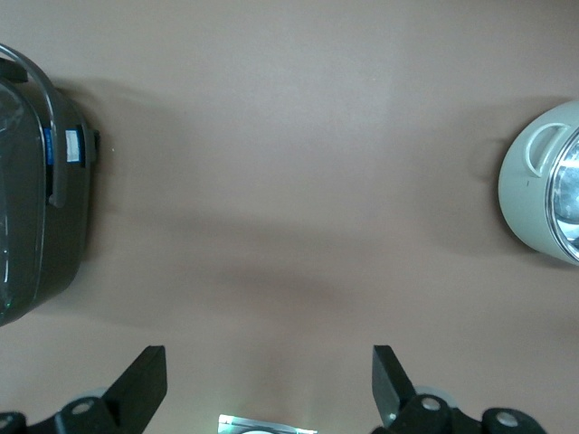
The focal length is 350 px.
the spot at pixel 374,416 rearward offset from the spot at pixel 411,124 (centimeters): 10.5
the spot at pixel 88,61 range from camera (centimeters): 55.4
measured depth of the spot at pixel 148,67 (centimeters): 55.4
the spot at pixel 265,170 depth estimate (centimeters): 58.2
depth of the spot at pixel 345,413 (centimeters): 66.8
